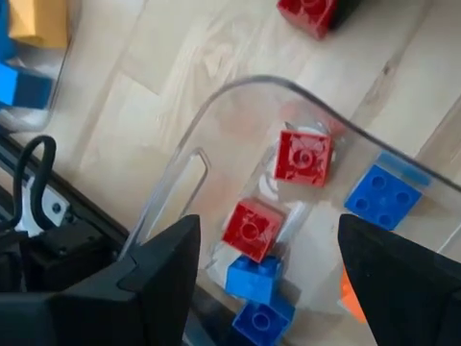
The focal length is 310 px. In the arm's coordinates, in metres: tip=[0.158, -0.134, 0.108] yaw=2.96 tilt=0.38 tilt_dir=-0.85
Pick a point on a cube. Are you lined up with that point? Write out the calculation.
Cube: pixel (383, 197)
Where the gripper would land: (298, 188)
Gap right in the picture ≈ 0.050 m
Gap up in the picture ≈ -0.002 m
Picture right, in the arm's axes = (cos(yaw), sin(yaw)) = (cos(2.96), sin(2.96)) = (-0.984, 0.181)
Picture up, in the arm's axes = (-sin(yaw), cos(yaw)) = (-0.181, -0.984)
Move = gap right * picture right + gap up * picture up = 0.050 * (-0.984, 0.181) + (-0.002) * (-0.181, -0.984) = (-0.049, 0.011) m
Goal = tip + move = (0.158, -0.134) + (-0.049, 0.011) = (0.109, -0.123) m
Distance to move = sqrt((-0.049)^2 + 0.011^2) = 0.050 m
Lined up (within 0.02 m)? 0.050 >= 0.02, so no
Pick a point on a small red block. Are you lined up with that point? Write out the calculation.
Small red block: pixel (255, 222)
Where the gripper would land: (298, 188)
Gap right in the picture ≈ -0.029 m
Gap up in the picture ≈ -0.025 m
Picture right, in the arm's axes = (cos(yaw), sin(yaw)) = (cos(2.96), sin(2.96)) = (-0.984, 0.181)
Picture up, in the arm's axes = (-sin(yaw), cos(yaw)) = (-0.181, -0.984)
Move = gap right * picture right + gap up * picture up = -0.029 * (-0.984, 0.181) + (-0.025) * (-0.181, -0.984) = (0.033, 0.019) m
Goal = tip + move = (0.158, -0.134) + (0.033, 0.019) = (0.191, -0.115) m
Distance to move = sqrt(0.033^2 + 0.019^2) = 0.038 m
Lined up (within 0.02 m)? 0.038 >= 0.02, so no
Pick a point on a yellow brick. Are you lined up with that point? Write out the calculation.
Yellow brick: pixel (37, 15)
Where the gripper would land: (298, 188)
Gap right in the picture ≈ -0.206 m
Gap up in the picture ≈ 0.131 m
Picture right, in the arm's axes = (cos(yaw), sin(yaw)) = (cos(2.96), sin(2.96)) = (-0.984, 0.181)
Picture up, in the arm's axes = (-sin(yaw), cos(yaw)) = (-0.181, -0.984)
Move = gap right * picture right + gap up * picture up = -0.206 * (-0.984, 0.181) + 0.131 * (-0.181, -0.984) = (0.179, -0.166) m
Goal = tip + move = (0.158, -0.134) + (0.179, -0.166) = (0.337, -0.300) m
Distance to move = sqrt(0.179^2 + (-0.166)^2) = 0.244 m
Lined up (within 0.02 m)? 0.244 >= 0.02, so no
